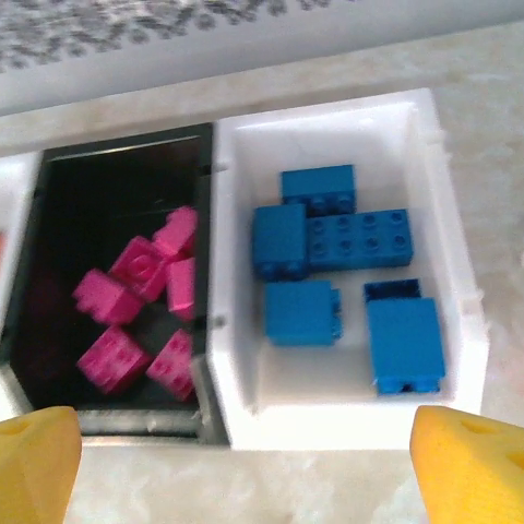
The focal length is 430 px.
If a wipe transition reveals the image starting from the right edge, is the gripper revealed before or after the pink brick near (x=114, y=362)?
before
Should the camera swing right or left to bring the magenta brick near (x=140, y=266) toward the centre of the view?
left
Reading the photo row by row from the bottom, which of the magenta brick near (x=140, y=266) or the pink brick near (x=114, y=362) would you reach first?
the pink brick
